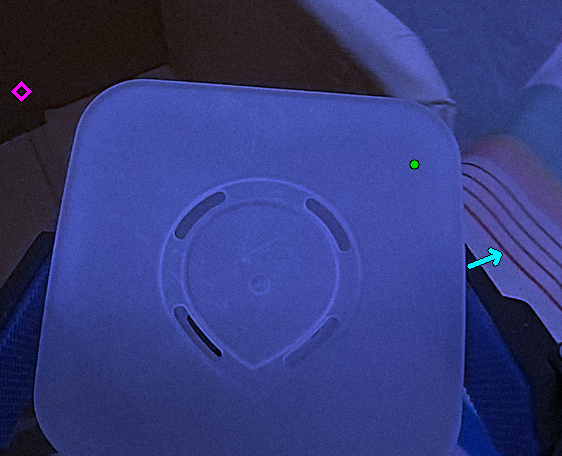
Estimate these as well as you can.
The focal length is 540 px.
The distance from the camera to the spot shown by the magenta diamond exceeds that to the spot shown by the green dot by 294 mm.
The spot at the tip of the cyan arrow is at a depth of 353 mm.
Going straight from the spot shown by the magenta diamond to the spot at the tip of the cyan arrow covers 393 mm.
